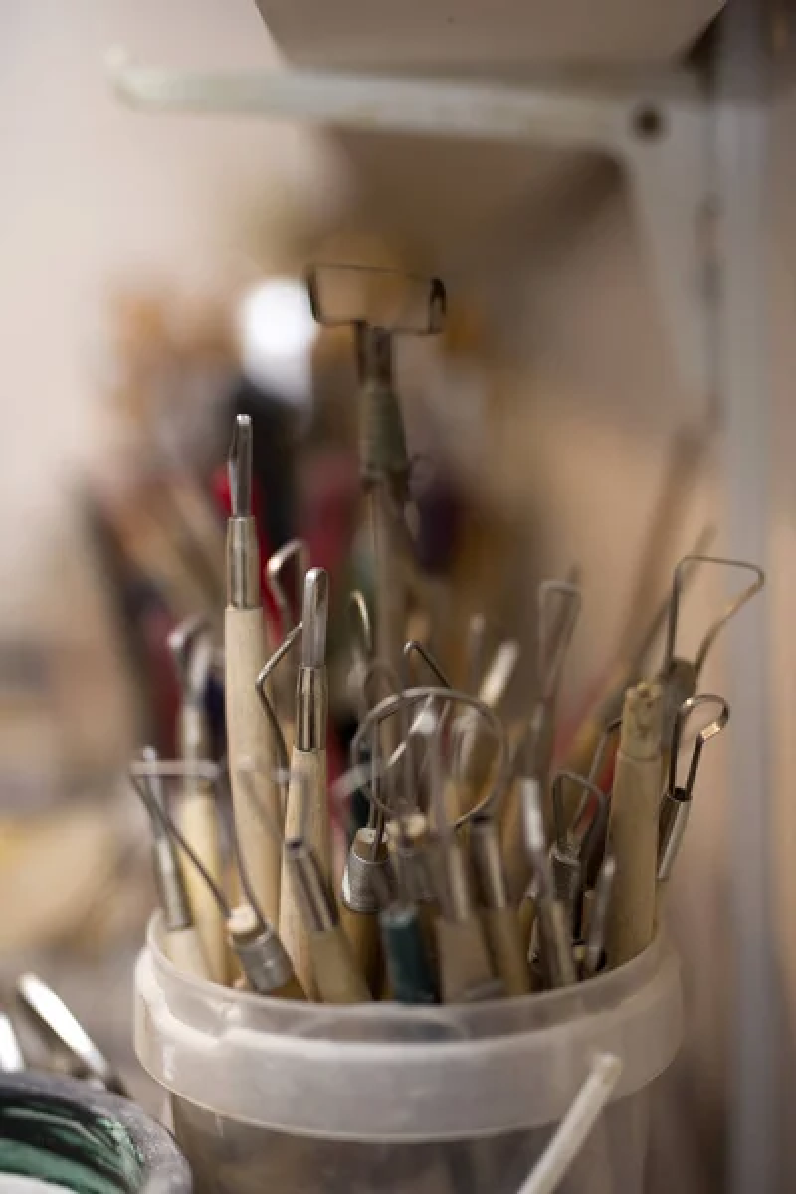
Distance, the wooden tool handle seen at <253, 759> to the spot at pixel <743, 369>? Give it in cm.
about 26.2 centimeters
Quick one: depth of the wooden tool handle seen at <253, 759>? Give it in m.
about 0.515 meters
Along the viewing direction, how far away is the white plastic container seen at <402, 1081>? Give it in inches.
about 18.2 inches
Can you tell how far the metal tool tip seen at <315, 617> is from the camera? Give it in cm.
about 49.2 centimeters
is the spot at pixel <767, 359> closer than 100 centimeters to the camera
yes
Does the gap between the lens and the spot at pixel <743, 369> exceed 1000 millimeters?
no
